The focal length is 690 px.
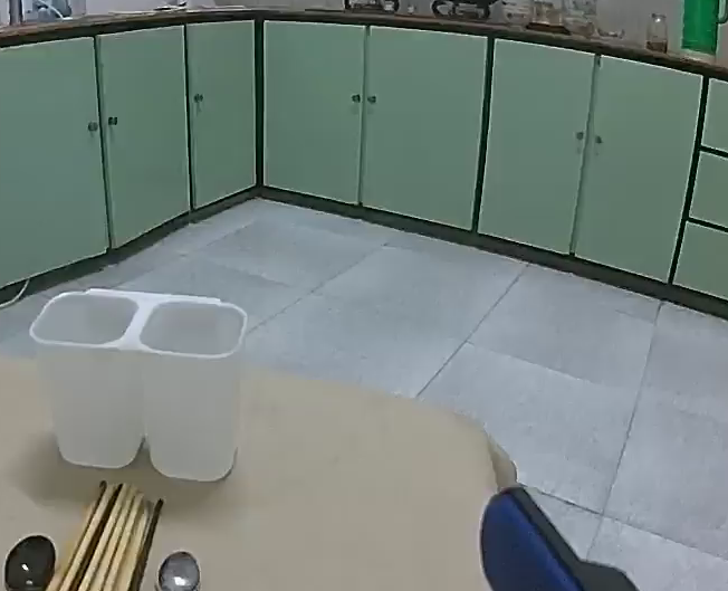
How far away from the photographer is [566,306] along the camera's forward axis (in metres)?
2.073

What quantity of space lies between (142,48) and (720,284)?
79.73 inches

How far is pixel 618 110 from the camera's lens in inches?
80.08

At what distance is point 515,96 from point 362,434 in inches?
73.11

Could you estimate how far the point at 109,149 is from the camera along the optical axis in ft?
6.519

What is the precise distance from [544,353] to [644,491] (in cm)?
55.4

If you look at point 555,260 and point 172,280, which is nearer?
point 172,280

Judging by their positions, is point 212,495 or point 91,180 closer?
point 212,495

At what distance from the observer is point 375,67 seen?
238.2cm

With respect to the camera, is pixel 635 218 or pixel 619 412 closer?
pixel 619 412

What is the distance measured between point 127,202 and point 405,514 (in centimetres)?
187.1

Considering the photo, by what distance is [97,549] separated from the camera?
16.44 inches

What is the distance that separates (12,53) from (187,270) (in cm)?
85.9

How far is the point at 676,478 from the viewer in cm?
134.3

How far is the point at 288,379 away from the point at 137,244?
1782 millimetres

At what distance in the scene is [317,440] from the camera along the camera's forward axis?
561mm

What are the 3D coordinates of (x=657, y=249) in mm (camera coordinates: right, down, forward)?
(987, -150, 2132)

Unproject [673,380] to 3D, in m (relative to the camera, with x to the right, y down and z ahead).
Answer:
(0.851, 0.217, 1.712)

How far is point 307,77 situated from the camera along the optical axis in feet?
8.301

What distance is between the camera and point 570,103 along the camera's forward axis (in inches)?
82.92

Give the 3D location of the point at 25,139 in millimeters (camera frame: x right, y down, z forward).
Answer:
(-921, -445, 1695)

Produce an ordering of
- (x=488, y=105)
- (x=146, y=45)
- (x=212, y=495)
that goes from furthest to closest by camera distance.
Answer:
(x=488, y=105) > (x=146, y=45) > (x=212, y=495)

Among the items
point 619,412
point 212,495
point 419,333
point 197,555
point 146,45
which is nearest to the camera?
point 197,555
